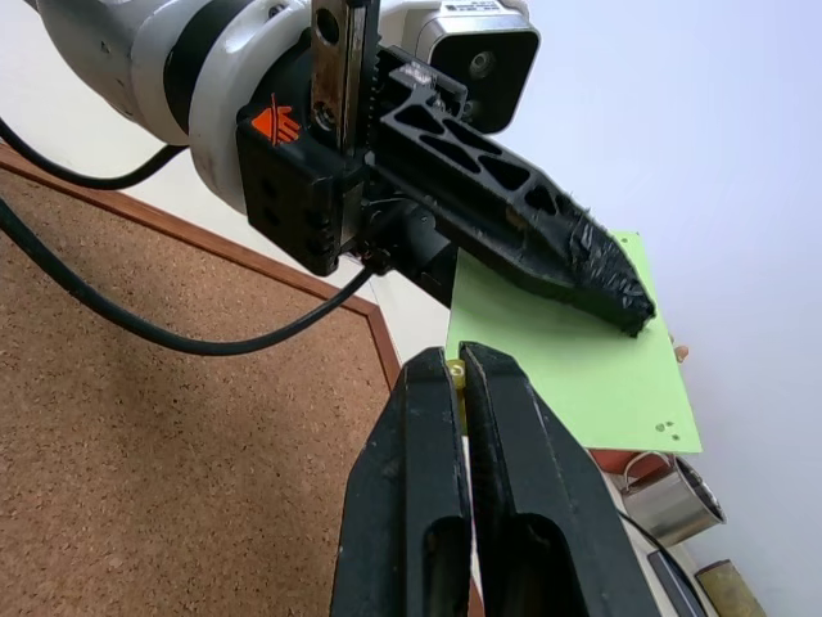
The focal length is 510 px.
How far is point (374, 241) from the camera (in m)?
0.14
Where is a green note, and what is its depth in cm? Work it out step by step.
Pixel: (612, 384)
Edge pixels: (450, 328), (686, 394)
Span in the image = √((686 - 450)² + (394 - 328)²) = 245 px
Physical span ≈ 5.7 cm
Depth = focal length × physical span / span in the image = 510 × 5.7 / 245 = 11.9 cm
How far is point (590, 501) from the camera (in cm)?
6.1
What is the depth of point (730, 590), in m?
0.50
